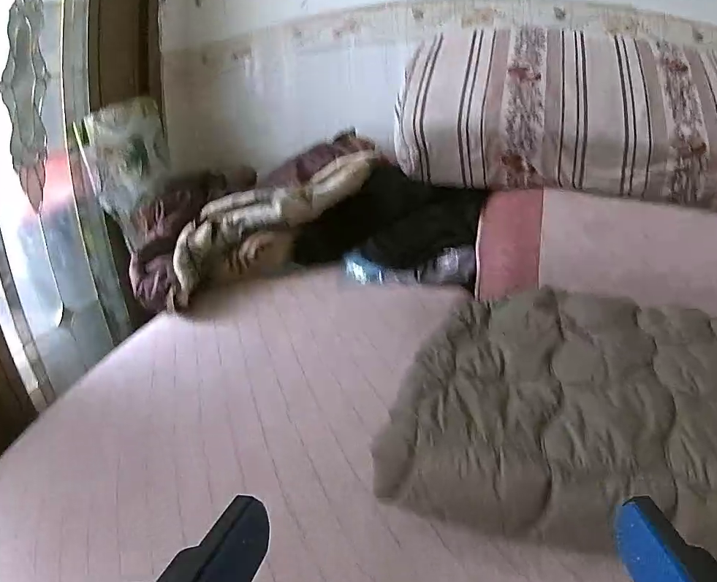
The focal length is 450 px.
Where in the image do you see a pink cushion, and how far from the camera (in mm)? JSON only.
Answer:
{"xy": [666, 258], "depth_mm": 606}

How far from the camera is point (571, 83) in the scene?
0.678 m

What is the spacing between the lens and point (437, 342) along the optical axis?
1.444ft

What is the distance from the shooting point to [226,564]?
83 millimetres

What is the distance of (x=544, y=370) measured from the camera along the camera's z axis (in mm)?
365

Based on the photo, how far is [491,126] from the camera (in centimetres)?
70.7

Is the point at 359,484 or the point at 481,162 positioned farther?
the point at 481,162

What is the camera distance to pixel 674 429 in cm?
27.2

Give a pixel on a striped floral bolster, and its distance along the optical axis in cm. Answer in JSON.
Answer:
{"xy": [601, 112], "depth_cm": 64.3}

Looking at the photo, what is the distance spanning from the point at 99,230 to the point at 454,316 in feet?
3.092

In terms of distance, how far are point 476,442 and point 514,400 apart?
0.057 metres

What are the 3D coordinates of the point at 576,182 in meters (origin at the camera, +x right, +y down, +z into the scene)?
(0.364, -0.203, 0.700)

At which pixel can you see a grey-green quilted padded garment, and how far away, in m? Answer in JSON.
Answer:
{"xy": [644, 418], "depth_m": 0.285}

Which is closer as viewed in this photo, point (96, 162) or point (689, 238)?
point (689, 238)

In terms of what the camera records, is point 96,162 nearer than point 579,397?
No

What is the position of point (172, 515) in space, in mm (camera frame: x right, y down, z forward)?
(-186, 198, 361)

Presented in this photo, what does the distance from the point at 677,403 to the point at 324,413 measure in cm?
36.3

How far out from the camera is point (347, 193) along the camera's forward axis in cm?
86.3

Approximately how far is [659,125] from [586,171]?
0.160 metres

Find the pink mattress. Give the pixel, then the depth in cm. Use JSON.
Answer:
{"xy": [272, 439], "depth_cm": 45.7}

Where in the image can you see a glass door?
[31,127]

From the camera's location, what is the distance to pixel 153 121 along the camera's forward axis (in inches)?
40.73
